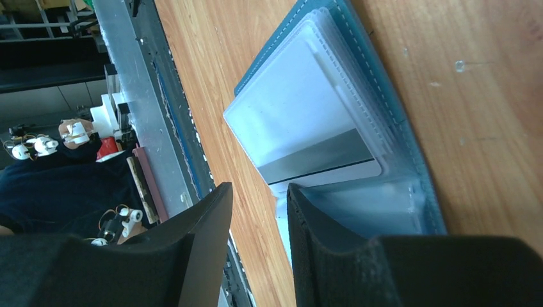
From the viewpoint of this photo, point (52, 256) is 3.2 cm away.
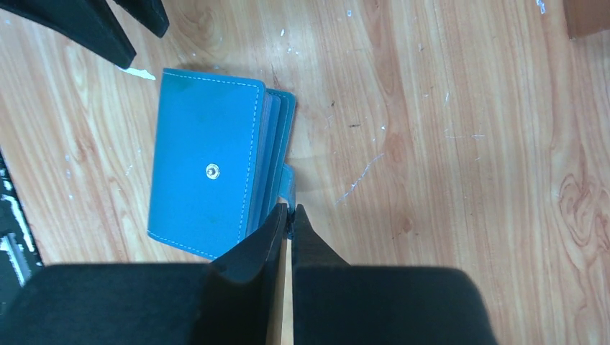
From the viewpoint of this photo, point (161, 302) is 3.1 cm away.
